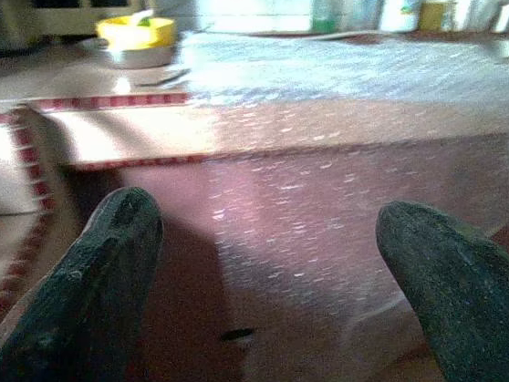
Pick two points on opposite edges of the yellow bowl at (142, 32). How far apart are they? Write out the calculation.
Physical span: about 10.8 cm
Endpoints: (97, 32), (173, 32)
Apparent span = 173 - 97 = 76 px
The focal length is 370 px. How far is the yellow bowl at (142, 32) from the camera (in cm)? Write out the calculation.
Depth = focal length * physical span / apparent span = 370 * 10.8 / 76 = 52.6 cm
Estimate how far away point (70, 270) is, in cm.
6.4
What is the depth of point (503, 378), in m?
0.060
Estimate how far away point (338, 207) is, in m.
0.497
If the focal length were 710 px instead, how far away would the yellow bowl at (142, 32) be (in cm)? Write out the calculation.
Depth = focal length * physical span / apparent span = 710 * 10.8 / 76 = 100.9 cm
